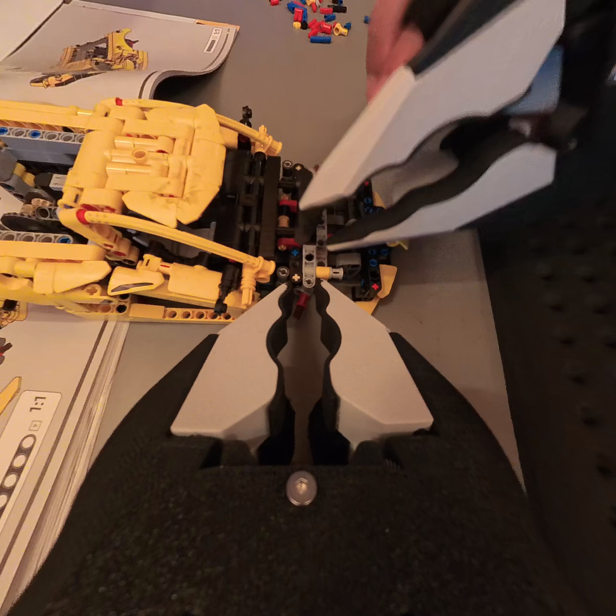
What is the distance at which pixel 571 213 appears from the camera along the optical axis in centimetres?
18.6

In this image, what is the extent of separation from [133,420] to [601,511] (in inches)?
7.88

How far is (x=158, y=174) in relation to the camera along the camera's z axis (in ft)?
0.372

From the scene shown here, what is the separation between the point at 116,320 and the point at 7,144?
0.355ft

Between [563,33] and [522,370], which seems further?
[522,370]

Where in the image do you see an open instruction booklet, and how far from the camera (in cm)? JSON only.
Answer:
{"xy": [110, 56], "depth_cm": 25.6}

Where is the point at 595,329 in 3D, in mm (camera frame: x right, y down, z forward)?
(170, 12, 153)

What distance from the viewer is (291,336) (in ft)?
0.537

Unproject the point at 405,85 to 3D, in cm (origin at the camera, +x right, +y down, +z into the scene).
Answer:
(3.3, -7.5, 8.7)

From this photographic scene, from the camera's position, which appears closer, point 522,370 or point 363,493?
point 363,493

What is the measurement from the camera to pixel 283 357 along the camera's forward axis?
0.159 meters

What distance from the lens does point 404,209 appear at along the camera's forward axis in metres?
0.123

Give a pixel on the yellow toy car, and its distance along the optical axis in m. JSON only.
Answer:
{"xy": [140, 206], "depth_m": 0.108}

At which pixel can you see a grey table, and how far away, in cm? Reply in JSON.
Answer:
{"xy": [433, 333], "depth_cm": 17.1}

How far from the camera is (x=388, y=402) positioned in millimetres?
70

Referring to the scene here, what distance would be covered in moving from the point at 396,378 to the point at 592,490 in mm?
136

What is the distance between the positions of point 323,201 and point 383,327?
64 millimetres

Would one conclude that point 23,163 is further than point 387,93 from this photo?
Yes

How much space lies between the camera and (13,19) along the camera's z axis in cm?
26.7

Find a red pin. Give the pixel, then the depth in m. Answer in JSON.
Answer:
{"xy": [301, 301], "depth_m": 0.154}

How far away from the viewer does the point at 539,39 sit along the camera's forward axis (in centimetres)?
7.9
